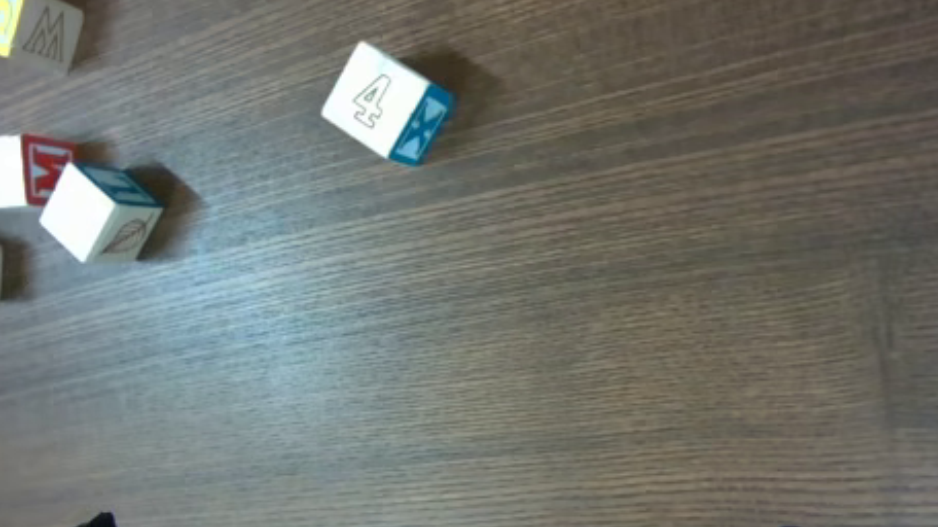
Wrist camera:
the block at column 387, row 106–the cube at column 21, row 23 distance (cm) = 17.1
the block at column 387, row 106 or the cube at column 21, row 23 nearer camera = block
